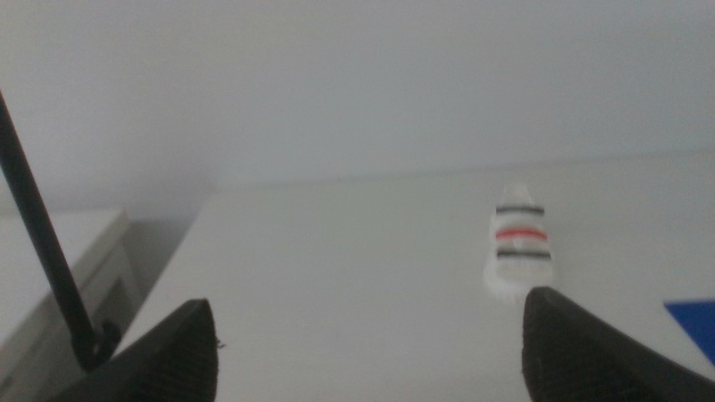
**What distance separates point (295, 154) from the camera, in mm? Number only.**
643

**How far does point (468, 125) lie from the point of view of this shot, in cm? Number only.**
62.4

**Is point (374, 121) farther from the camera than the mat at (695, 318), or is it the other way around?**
point (374, 121)

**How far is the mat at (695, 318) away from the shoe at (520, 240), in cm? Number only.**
12.9

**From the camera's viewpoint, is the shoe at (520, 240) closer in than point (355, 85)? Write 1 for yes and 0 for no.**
1

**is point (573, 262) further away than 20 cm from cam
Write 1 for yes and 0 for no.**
1

